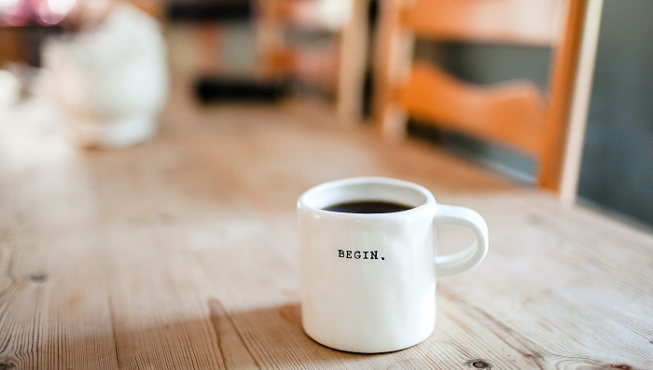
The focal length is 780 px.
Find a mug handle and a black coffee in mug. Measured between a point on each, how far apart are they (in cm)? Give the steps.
Mug handle: pixel (467, 253), depth ≈ 49.7 cm
Black coffee in mug: pixel (368, 207), depth ≈ 50.5 cm
Gap in the image plane ≈ 6.9 cm
Depth gap = 50.5 − 49.7 = 0.8 cm
Distance = √(gap in the image plane² + depth gap²) = √(6.9² + 0.8²) = 6.9 cm
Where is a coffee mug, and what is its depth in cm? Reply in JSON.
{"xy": [376, 261], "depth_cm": 46.6}
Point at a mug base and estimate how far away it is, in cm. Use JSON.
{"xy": [368, 347], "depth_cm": 48.3}
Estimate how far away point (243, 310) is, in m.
0.548
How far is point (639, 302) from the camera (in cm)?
55.1
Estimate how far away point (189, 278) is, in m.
0.606
